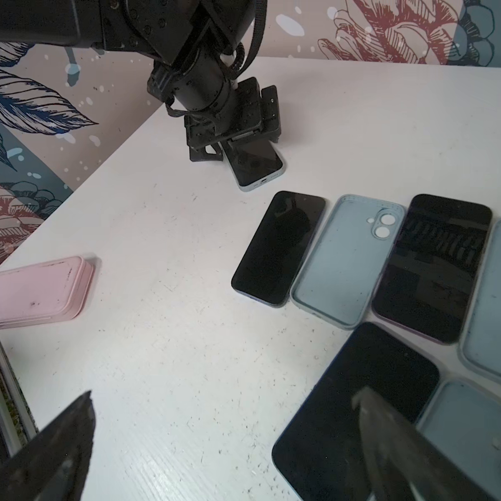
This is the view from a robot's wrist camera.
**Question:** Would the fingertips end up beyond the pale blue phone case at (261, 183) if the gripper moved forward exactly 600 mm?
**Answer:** Yes

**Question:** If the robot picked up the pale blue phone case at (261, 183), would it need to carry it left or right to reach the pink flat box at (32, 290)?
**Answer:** left

